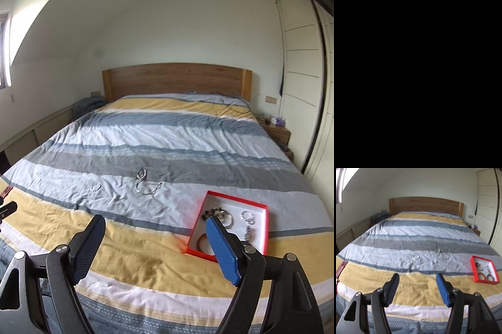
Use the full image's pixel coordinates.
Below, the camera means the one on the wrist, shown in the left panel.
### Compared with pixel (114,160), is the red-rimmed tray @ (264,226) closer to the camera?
Yes.

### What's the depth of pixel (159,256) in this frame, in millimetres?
337 mm.

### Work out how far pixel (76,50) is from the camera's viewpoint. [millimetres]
1530 mm.

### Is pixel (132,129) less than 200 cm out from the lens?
Yes.

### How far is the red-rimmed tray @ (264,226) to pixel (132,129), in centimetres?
91.1 cm.

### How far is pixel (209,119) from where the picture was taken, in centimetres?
120.6 cm.

